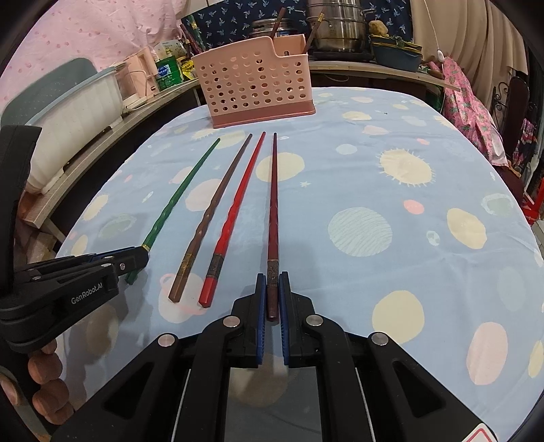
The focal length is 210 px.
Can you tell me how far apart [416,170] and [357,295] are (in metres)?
0.15

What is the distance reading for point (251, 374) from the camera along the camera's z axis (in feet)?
0.32

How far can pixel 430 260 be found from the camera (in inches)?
4.62

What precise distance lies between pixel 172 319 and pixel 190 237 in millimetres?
74

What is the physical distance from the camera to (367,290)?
117 mm

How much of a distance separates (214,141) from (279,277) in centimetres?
25.7

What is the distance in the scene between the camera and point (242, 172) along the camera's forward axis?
8.72 inches

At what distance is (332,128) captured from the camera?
25.8 cm

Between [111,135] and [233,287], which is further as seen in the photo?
[111,135]

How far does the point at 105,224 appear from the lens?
22.1 centimetres

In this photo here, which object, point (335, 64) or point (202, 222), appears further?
point (335, 64)

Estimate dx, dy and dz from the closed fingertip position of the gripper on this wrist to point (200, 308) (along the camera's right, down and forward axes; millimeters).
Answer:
(-50, 18, 0)

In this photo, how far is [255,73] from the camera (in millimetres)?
259

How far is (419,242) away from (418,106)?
37.7 cm

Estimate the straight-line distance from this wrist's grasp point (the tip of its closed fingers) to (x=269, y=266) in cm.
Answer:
1.5

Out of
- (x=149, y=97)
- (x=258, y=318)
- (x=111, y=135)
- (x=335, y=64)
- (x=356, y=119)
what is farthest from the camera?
(x=149, y=97)

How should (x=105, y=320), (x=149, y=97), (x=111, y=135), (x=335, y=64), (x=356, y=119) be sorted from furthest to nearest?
1. (x=149, y=97)
2. (x=335, y=64)
3. (x=111, y=135)
4. (x=356, y=119)
5. (x=105, y=320)

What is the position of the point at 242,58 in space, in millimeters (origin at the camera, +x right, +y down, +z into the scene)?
(-47, -257, 240)

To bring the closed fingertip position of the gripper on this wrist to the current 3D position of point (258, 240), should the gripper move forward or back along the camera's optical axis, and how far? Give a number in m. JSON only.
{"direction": "forward", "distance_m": 0.029}

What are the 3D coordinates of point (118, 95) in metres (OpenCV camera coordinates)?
(-0.450, -0.387, 0.392)

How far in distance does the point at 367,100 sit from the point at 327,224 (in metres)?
0.34

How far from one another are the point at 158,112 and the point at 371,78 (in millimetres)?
850

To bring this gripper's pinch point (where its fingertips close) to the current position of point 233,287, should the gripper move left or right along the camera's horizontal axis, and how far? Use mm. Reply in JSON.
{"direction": "left", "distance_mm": 28}

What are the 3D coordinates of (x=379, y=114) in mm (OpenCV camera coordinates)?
(175, -189, 279)

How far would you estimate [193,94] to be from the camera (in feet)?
2.29

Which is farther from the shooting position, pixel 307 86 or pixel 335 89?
pixel 335 89

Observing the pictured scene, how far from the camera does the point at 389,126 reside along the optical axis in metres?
0.25
